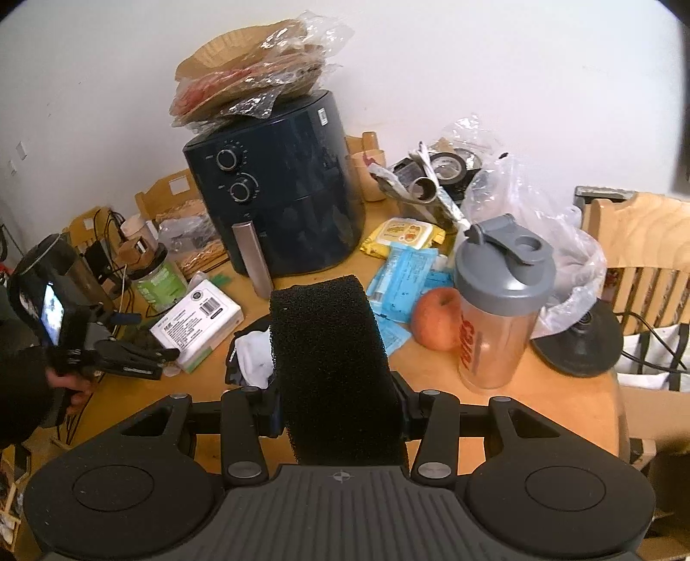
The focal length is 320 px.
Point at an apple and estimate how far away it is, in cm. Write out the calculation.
Position in the image: (435, 319)
Opposite edges: (433, 351), (437, 288)
Apparent span = sqrt((437 - 433)**2 + (351 - 288)**2) = 63 px
Actual span ~ 7.4 cm
Distance = focal length * actual span / apparent span = 320 * 7.4 / 63 = 37.6 cm
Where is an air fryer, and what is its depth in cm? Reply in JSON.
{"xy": [280, 194], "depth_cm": 43.5}
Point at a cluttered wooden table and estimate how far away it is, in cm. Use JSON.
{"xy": [577, 401], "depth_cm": 28.1}
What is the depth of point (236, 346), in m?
0.399
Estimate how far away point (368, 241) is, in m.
0.542
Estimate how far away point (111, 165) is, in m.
0.837
